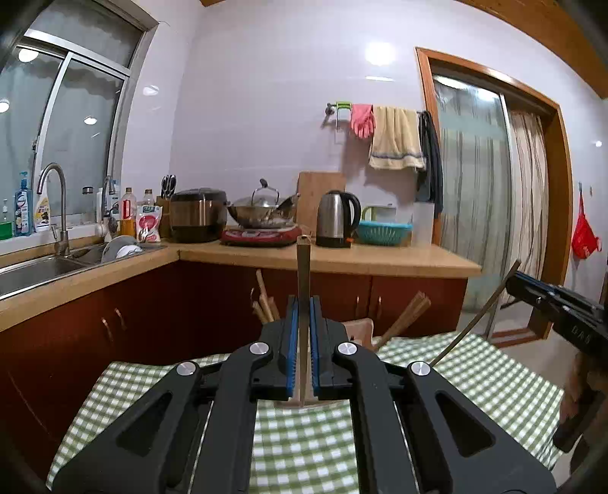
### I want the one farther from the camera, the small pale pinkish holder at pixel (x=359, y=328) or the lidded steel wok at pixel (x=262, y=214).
The lidded steel wok

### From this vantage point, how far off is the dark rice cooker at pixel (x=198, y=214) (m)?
Approximately 0.940 m

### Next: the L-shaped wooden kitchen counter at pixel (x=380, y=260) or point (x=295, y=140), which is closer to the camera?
The L-shaped wooden kitchen counter at pixel (x=380, y=260)

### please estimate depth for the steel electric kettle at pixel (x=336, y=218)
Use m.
Approximately 0.928 m

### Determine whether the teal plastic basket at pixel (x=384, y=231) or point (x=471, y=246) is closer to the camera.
The teal plastic basket at pixel (x=384, y=231)

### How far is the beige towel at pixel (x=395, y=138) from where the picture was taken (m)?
Approximately 1.077 m

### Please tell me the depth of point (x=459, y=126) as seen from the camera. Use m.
Approximately 1.286 m

